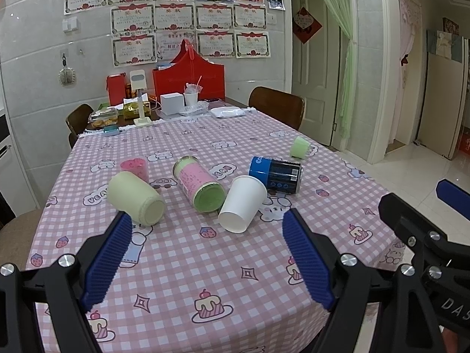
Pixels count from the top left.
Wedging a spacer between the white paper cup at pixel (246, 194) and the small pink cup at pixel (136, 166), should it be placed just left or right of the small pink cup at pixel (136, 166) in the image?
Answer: right
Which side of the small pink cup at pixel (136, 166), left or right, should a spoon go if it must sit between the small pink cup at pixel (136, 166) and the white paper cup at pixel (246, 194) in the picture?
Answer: right
